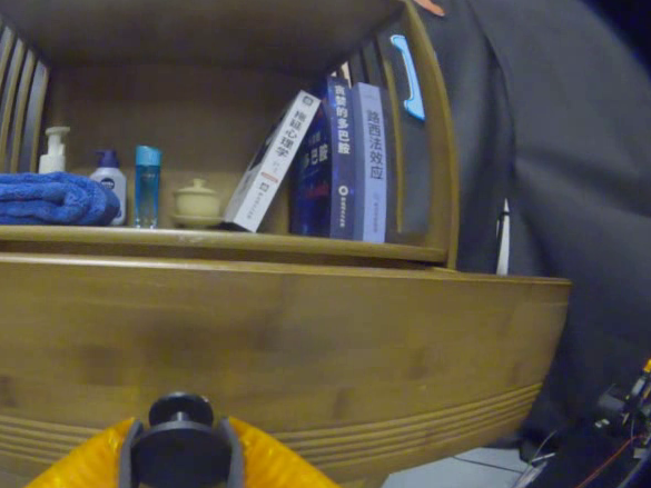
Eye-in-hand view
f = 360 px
**How far would I have to move to get from the folded blue towel located at <31, 199> to pixel <329, 107> in a straight line?**
41.0 centimetres.

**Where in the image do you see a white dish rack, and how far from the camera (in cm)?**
Not visible.

**Give the pixel coordinates of a wooden drawer.**
<176, 346>

